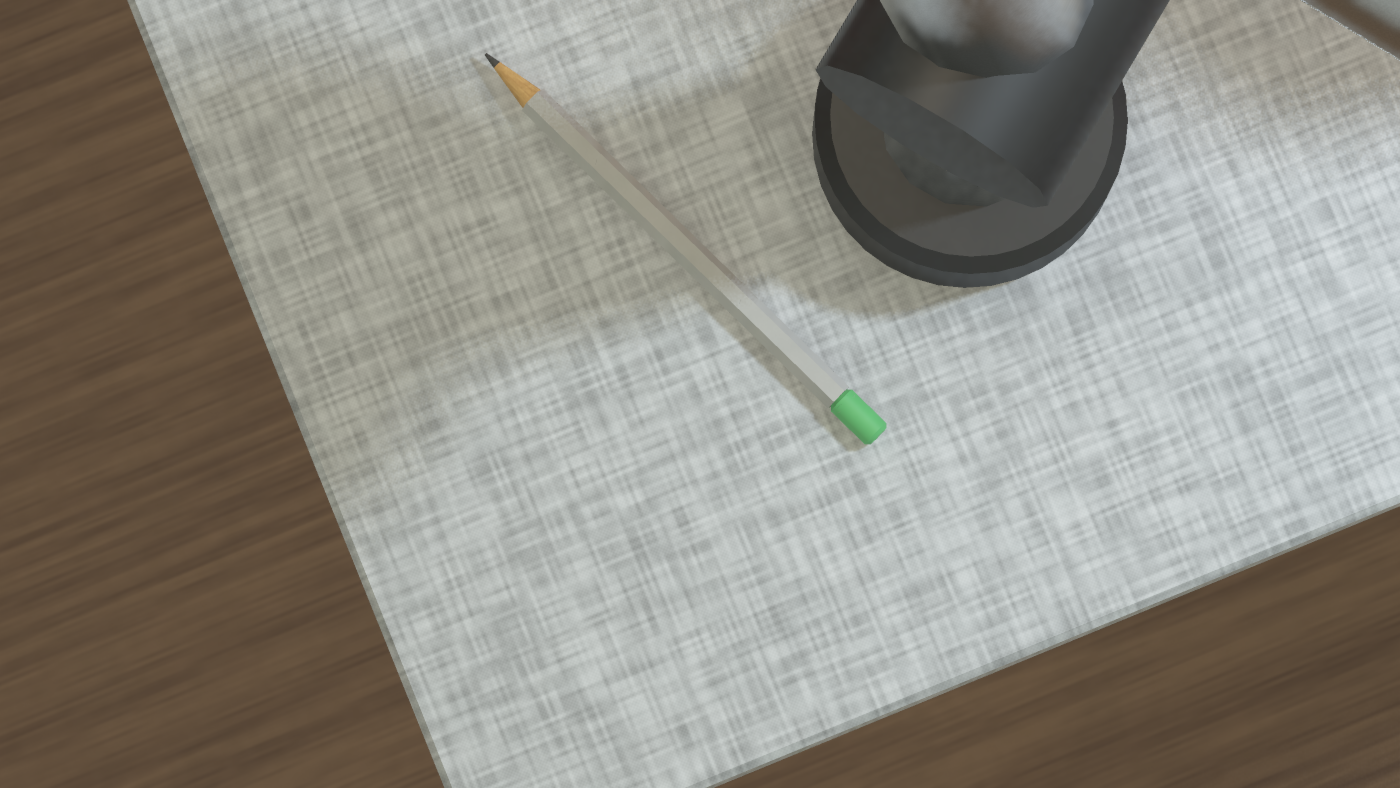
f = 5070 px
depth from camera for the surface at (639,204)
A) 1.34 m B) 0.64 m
A)
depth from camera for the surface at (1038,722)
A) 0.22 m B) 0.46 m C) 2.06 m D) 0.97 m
C)
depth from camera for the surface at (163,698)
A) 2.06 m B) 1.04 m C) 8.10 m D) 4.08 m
A)
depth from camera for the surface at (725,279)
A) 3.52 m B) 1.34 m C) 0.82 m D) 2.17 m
B)
